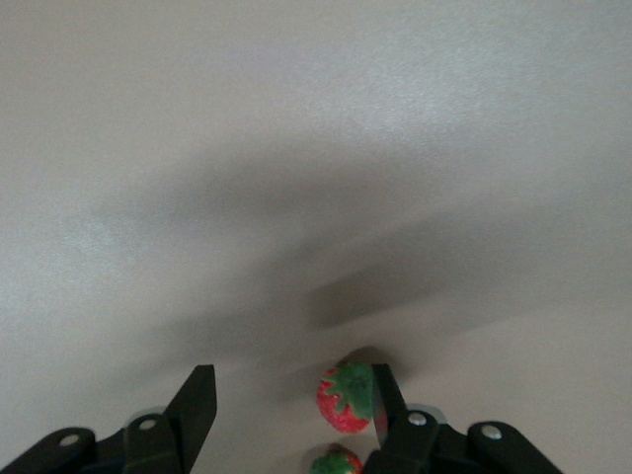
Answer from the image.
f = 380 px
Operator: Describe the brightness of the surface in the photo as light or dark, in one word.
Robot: Light
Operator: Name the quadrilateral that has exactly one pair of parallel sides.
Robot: A trapezoid (trapezium)
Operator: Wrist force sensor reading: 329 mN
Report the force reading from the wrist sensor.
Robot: The wrist force sensor reads 329 mN.
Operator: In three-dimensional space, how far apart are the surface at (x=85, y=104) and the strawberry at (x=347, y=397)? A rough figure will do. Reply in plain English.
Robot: It comes to 19 centimetres.
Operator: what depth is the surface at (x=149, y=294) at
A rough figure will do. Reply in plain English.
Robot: Approximately 20 centimetres.
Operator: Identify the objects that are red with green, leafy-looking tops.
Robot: They look like strawberries.
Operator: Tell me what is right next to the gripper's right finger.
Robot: Two strawberries are right next to the gripper's right finger.
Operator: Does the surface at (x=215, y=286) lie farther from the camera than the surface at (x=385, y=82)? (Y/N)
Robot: Y.
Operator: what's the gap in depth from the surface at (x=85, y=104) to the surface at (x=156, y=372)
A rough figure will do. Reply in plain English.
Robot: The surface at (x=156, y=372) is 3 centimetres farther back.
